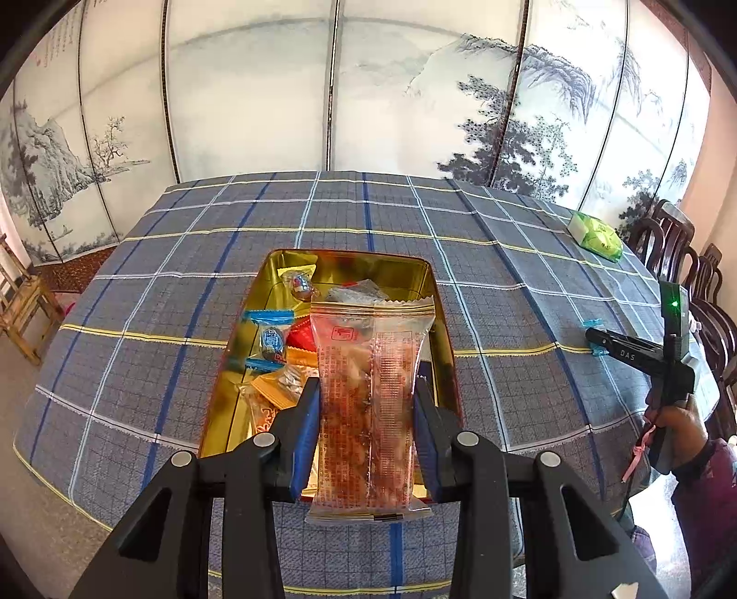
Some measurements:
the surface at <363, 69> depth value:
20.6 in.
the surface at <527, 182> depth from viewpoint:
30.1 in.
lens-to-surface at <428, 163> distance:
28.7 in.
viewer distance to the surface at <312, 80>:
21.1 in.
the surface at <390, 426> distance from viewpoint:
4.1 in.
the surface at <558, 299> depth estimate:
14.0 in.
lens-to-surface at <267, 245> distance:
14.9 in.
